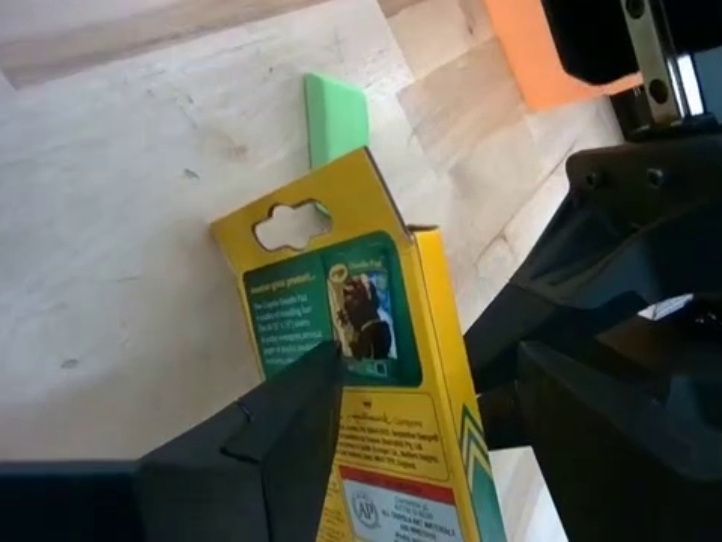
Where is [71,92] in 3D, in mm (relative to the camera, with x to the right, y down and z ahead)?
(-72, -44, 125)

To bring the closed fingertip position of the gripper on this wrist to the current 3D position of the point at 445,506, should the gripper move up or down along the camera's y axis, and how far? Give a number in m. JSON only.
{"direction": "down", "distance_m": 0.032}

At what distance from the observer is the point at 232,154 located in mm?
154

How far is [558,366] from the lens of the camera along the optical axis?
0.09 m

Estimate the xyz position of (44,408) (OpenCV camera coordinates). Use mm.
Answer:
(-70, 31, 111)

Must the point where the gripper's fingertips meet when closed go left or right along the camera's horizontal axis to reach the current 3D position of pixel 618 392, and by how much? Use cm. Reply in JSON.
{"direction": "right", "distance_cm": 2.6}

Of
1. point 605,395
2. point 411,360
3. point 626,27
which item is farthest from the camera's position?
point 626,27

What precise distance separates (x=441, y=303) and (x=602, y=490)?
0.04m

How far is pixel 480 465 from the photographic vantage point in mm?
105

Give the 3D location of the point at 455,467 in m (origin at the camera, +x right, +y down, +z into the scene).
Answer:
(0.020, 0.042, 0.103)

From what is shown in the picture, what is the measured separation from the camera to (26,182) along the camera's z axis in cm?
11.5

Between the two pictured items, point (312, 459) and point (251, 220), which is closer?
point (312, 459)

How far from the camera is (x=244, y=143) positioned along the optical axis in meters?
0.16

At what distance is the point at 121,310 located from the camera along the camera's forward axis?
12.5 cm

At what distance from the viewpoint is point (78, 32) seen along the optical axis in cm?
12.8

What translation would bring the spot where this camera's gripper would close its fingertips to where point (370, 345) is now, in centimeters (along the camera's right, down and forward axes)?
(-1.4, -0.3, 0.2)

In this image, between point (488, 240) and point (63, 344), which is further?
point (488, 240)

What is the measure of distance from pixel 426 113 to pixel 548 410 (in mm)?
174

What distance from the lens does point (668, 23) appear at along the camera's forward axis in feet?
0.36

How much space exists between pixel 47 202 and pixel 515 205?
0.23m

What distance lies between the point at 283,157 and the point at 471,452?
112mm

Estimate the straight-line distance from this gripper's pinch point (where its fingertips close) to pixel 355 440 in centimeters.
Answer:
3.0

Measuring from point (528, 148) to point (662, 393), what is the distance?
8.58 inches

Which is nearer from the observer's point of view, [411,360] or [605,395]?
[605,395]

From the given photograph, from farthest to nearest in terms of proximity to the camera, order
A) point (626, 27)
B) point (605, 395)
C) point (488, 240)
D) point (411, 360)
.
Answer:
point (488, 240) > point (626, 27) > point (411, 360) > point (605, 395)

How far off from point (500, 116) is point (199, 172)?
19.6 cm

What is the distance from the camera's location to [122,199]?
12.9 cm
